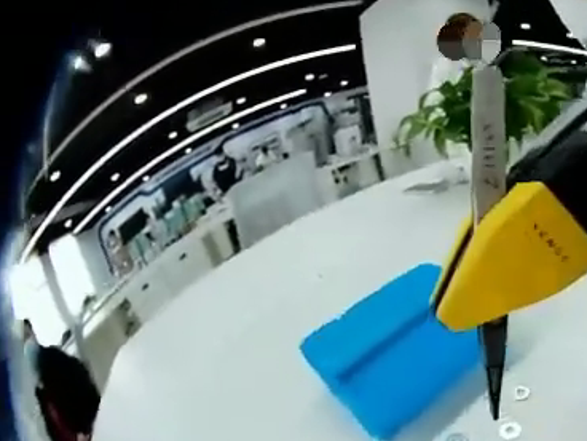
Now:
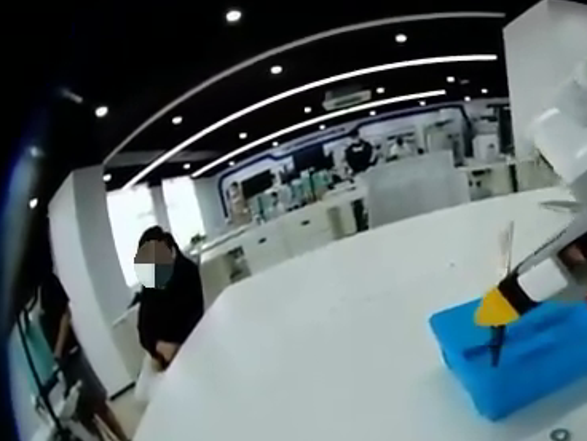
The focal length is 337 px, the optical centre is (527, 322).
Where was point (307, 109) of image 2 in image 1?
[172, 134]
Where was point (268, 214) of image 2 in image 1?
[148, 256]
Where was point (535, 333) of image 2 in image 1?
[410, 336]
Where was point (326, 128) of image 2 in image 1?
[192, 151]
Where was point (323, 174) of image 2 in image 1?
[193, 201]
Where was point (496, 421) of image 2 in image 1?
[388, 439]
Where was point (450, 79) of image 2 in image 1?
[309, 76]
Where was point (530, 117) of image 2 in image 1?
[391, 102]
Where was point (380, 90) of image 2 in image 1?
[241, 100]
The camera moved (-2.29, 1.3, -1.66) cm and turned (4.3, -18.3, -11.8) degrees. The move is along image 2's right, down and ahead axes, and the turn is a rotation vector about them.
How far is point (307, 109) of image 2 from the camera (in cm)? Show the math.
In image 1: (172, 134)
Lens distortion: too large to triangulate
Depth by eye ≈ 318.8 cm
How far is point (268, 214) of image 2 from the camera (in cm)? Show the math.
In image 1: (148, 256)
Lens distortion: too large to triangulate
Depth by eye ≈ 336.9 cm
